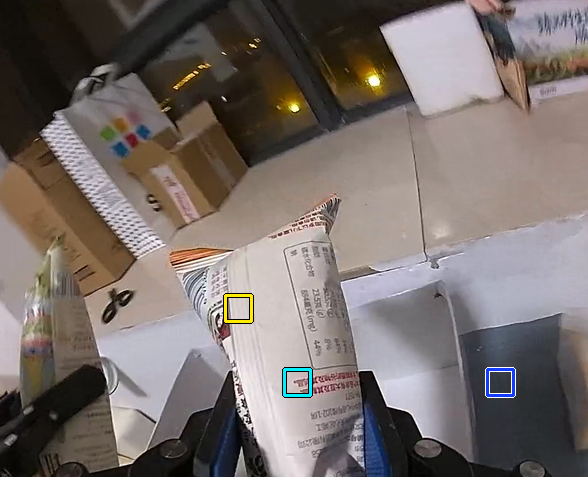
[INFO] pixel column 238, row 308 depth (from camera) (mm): 103
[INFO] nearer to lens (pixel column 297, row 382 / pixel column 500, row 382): pixel column 297, row 382
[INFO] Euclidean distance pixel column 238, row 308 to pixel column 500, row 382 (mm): 300
